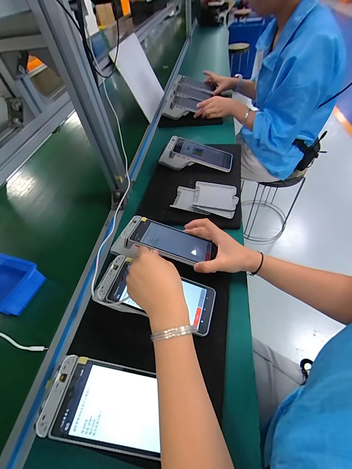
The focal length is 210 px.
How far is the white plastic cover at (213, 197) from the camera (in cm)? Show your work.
Endpoints: (195, 193), (238, 199)
True size: about 10.7 cm
Apparent size = sqrt((238 - 195)^2 + (199 - 193)^2) = 43 px
Depth = focal length * true size / apparent size = 210 * 10.7 / 43 = 52.3 cm
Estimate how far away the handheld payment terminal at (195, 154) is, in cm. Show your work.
Endpoints: (164, 149), (230, 170)
True size: about 20.2 cm
Apparent size = sqrt((230 - 164)^2 + (170 - 149)^2) = 69 px
Depth = focal length * true size / apparent size = 210 * 20.2 / 69 = 61.5 cm
